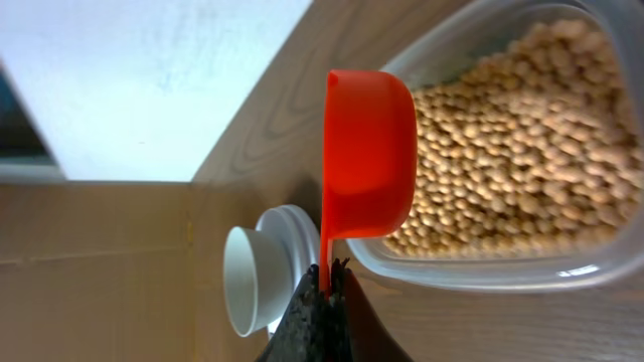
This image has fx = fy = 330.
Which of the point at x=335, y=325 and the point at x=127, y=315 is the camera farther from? point at x=127, y=315
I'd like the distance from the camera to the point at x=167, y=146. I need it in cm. 82
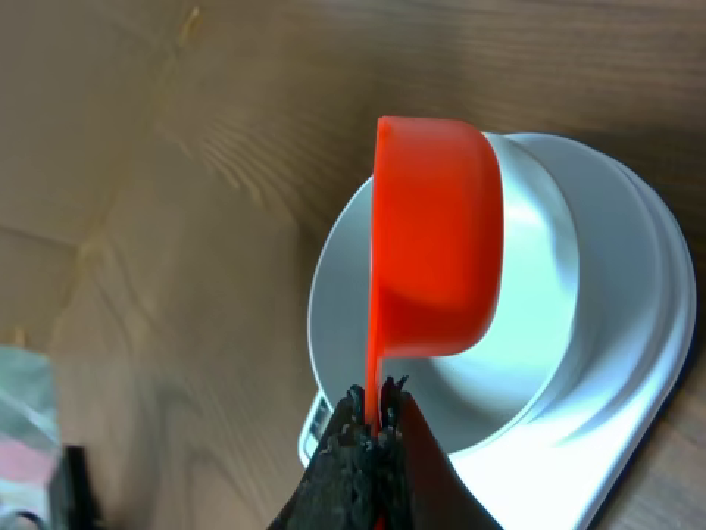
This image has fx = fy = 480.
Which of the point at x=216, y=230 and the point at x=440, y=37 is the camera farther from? point at x=216, y=230
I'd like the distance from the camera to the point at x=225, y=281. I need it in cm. 46
